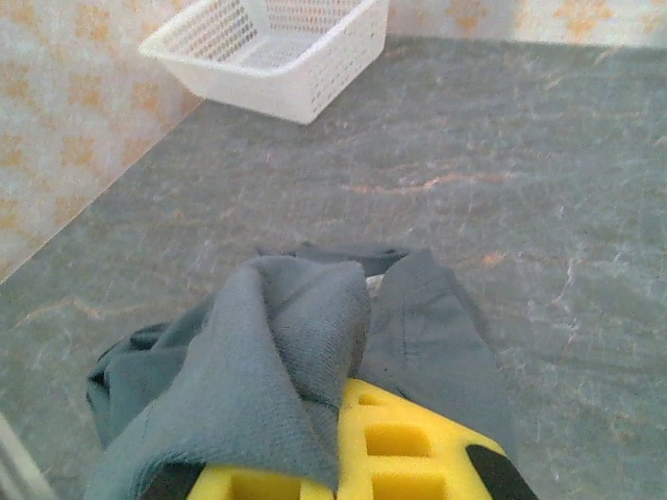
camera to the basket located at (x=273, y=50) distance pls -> 719 mm
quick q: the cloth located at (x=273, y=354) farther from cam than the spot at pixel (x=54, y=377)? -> no
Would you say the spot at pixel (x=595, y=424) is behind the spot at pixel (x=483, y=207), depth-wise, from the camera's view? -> no
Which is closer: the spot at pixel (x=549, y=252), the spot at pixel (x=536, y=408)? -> the spot at pixel (x=536, y=408)
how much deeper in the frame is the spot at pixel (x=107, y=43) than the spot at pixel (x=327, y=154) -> 112 mm
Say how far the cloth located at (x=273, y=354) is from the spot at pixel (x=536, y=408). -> 270 mm
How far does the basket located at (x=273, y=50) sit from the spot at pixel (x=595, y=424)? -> 710 mm
